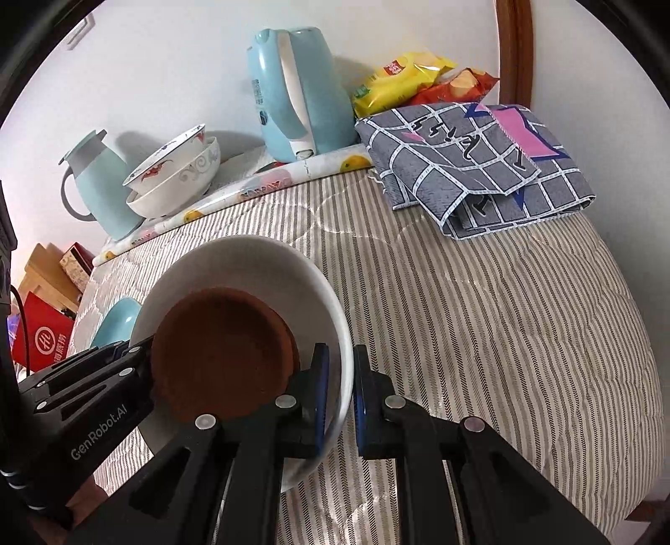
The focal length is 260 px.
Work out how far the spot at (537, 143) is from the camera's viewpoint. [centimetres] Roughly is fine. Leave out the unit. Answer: 22
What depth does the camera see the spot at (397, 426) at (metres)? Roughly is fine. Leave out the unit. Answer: 0.07
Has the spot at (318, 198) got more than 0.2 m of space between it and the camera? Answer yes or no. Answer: yes
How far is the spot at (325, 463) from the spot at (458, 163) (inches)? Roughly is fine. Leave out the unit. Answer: 12
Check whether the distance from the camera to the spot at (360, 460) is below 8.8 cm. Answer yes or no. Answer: no
